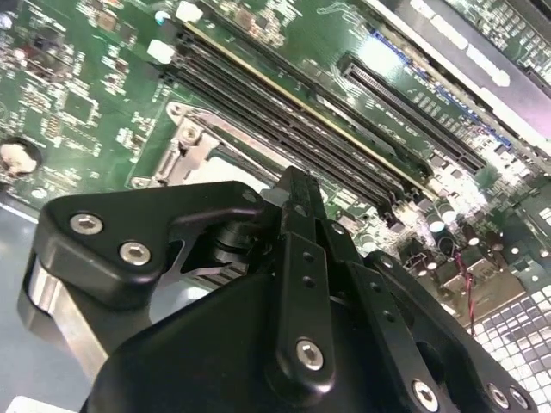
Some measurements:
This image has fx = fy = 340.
Operator: Find the distance between point <345, 80> and the camera. Answer in inches. Number only.
Robot: 6.6
Operator: Find the distance between point <312, 366> and the camera. Answer in inches. Number only.
Robot: 2.4
Operator: Find the distance between point <503, 382> and the camera. Answer in inches. Number only.
Robot: 3.2
